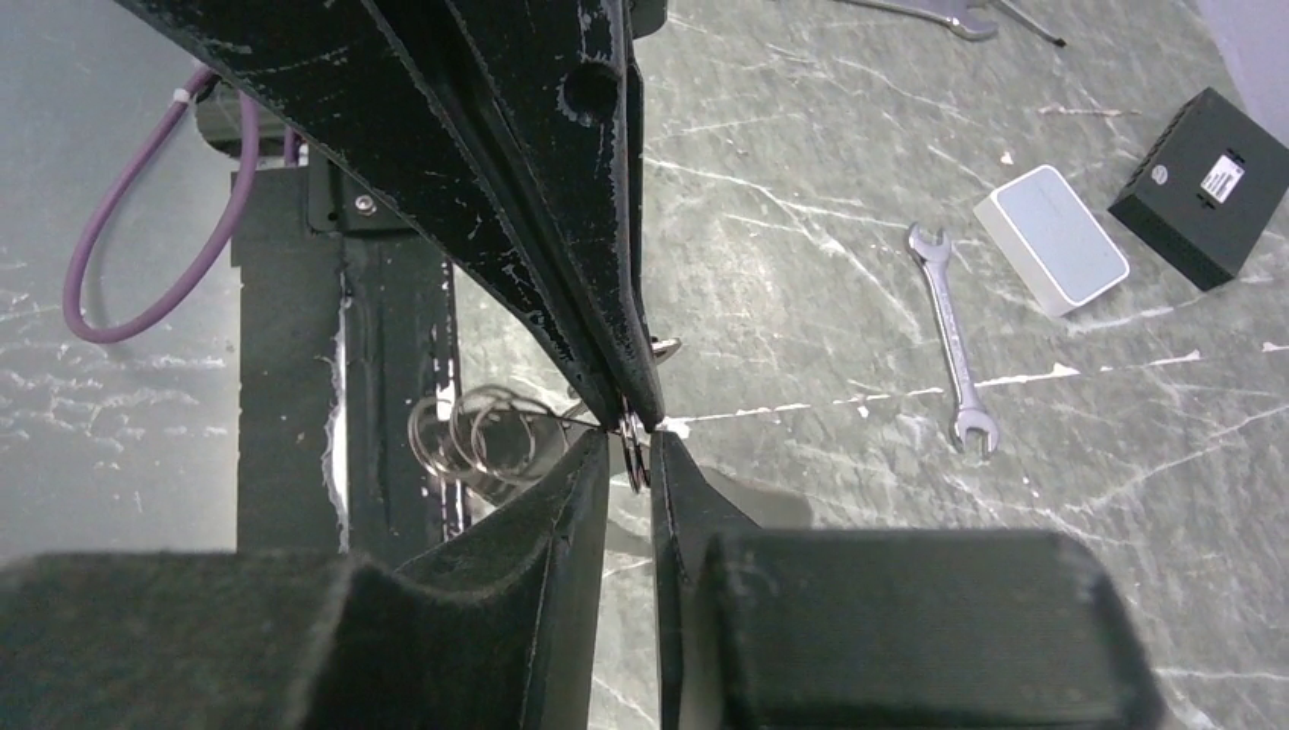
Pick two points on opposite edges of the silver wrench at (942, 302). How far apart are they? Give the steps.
Actual span ≈ 14.8 cm
Endpoints: (925, 234), (975, 431)
Span in pixels = √((975 - 925)² + (431 - 234)²) = 203 px
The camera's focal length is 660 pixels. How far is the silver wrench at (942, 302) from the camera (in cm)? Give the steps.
Distance = focal length · actual span / span in pixels = 660 · 14.8 / 203 = 48.1 cm
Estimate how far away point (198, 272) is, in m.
0.385
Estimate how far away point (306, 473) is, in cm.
36.4
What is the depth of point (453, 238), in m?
0.101
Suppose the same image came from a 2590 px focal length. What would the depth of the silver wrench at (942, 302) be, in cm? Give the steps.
Distance = focal length · actual span / span in pixels = 2590 · 14.8 / 203 = 188.8 cm
